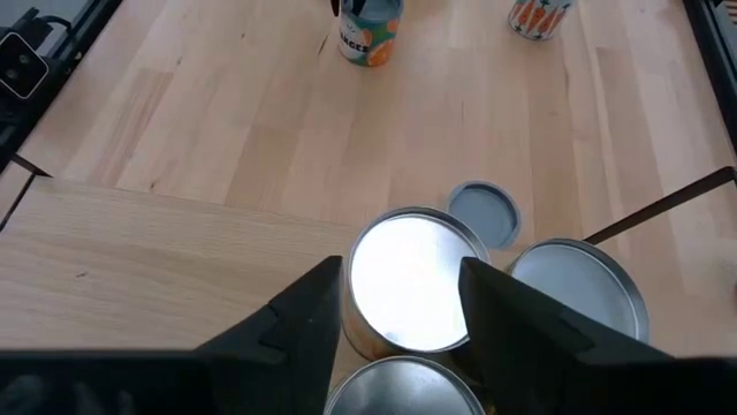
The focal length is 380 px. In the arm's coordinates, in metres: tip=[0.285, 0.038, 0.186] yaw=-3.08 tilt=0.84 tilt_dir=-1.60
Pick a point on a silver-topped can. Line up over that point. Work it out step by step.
Silver-topped can: pixel (408, 283)
Spot straight below the gripper: (378, 310)
Gap right in the picture ≈ 0.014 m
Gap up in the picture ≈ 0.013 m
Picture right, in the arm's axes = (cos(yaw), sin(yaw)) = (cos(-3.08), sin(-3.08)) = (-0.998, -0.062)
Picture up, in the arm's axes = (-sin(yaw), cos(yaw)) = (0.062, -0.998)
Move = gap right * picture right + gap up * picture up = 0.014 * (-0.998, -0.062) + 0.013 * (0.062, -0.998) = (-0.013, -0.014) m
Target = tip + move = (0.285, 0.038) + (-0.013, -0.014) = (0.272, 0.024) m
Distance to move = sqrt((-0.013)^2 + (-0.014)^2) = 0.019 m
Lined up before the move (within 0.02 m)? 0.019 < 0.02, so yes
